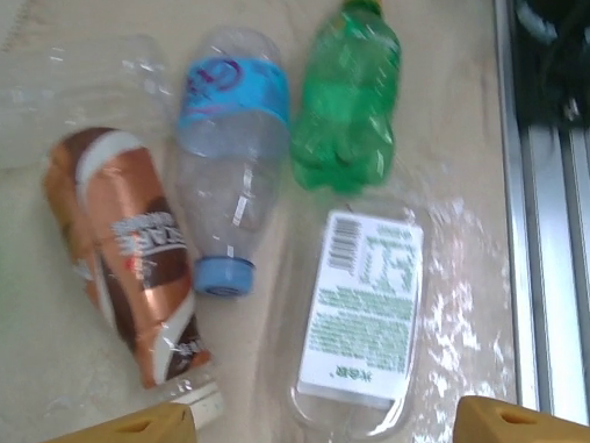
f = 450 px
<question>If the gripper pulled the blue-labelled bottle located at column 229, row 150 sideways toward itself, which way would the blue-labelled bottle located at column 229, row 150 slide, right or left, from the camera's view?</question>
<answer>Right.</answer>
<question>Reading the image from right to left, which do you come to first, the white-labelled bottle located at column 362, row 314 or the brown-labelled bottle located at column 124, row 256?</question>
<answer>The white-labelled bottle.</answer>
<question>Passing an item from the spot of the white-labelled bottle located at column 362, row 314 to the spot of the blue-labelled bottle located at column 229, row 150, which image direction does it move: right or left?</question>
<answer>Left.</answer>
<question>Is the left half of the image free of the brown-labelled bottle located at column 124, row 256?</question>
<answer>No.</answer>
